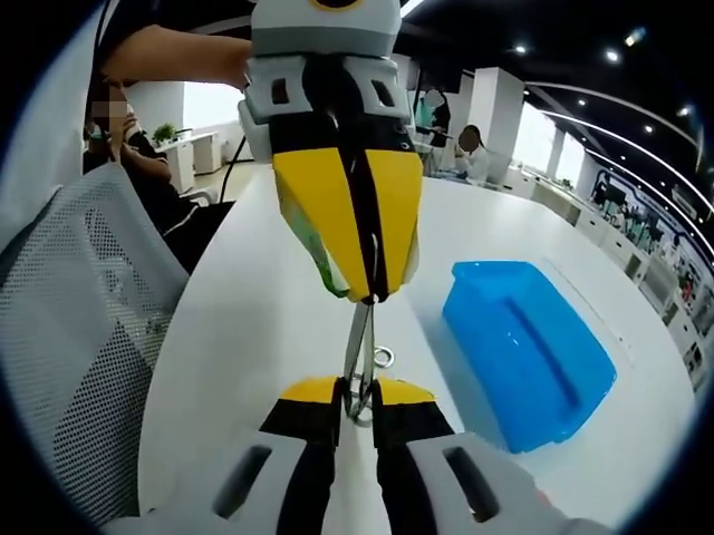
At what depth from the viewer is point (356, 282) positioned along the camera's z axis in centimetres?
6.6

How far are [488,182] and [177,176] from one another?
368.4 centimetres

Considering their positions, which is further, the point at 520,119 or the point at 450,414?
the point at 520,119

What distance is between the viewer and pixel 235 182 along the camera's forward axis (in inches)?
106.39

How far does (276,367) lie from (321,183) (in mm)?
137

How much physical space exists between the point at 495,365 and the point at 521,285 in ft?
0.432

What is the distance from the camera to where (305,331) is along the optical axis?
0.183 metres

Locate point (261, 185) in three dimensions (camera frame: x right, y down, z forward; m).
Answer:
(-0.214, -0.193, 0.462)

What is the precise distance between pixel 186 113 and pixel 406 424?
504.8 centimetres

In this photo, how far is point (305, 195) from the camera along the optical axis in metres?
0.063

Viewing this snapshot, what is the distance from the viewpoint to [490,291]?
0.221 metres

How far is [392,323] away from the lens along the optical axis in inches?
7.92

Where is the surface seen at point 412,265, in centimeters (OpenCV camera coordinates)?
(1.7, -0.2, 7.3)

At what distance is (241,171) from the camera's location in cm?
317.9

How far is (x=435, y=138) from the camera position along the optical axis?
1.970 m

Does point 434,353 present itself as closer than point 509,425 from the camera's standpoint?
No

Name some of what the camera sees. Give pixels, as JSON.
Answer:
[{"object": "tweezers", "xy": [362, 347]}]

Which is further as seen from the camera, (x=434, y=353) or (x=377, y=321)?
(x=377, y=321)
